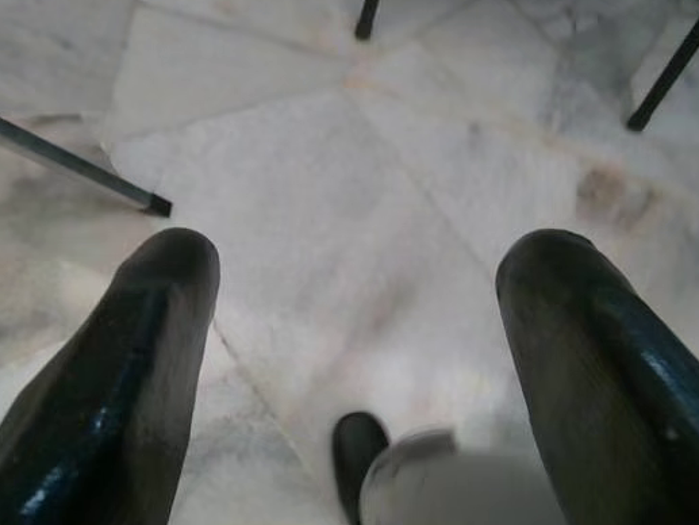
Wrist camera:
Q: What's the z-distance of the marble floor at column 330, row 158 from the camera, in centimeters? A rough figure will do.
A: 70
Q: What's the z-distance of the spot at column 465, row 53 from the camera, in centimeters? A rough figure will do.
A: 77
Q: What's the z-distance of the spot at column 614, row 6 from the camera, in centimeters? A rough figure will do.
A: 84
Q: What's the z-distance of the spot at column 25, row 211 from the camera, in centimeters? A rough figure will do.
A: 63
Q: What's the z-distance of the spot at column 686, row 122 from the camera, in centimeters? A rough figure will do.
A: 78
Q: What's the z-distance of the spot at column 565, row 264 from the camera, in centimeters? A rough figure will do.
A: 9
